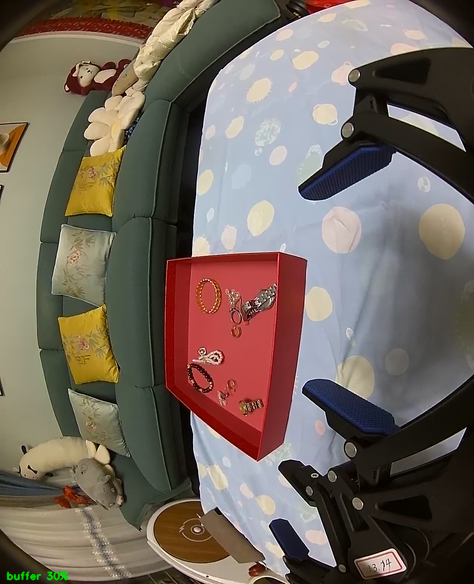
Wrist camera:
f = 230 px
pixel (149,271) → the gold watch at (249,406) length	689 millimetres.
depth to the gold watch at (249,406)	269 millimetres.
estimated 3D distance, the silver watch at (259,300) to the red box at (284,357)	81 millimetres.
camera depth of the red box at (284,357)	215 millimetres.
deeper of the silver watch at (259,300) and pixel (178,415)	Pixel (178,415).
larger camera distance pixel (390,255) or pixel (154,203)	Pixel (154,203).
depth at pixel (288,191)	243 millimetres.
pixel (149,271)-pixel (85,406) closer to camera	Pixel (149,271).
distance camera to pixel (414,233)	141 millimetres.
